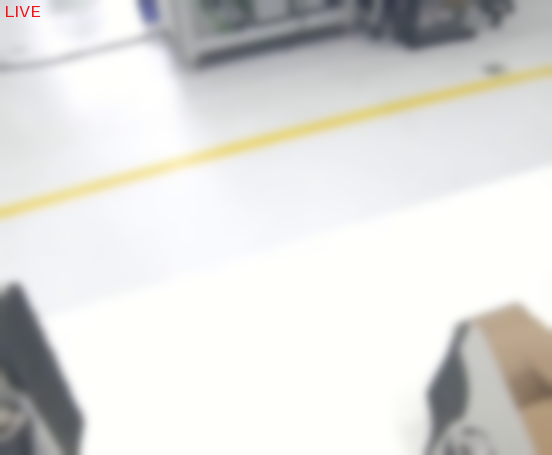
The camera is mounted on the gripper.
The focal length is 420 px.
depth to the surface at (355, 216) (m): 1.57
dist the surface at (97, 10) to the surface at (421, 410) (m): 4.98
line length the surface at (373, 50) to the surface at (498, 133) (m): 1.17
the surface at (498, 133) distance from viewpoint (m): 1.95
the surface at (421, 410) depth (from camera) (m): 0.32
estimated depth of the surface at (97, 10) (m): 4.32
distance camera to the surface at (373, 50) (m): 2.83
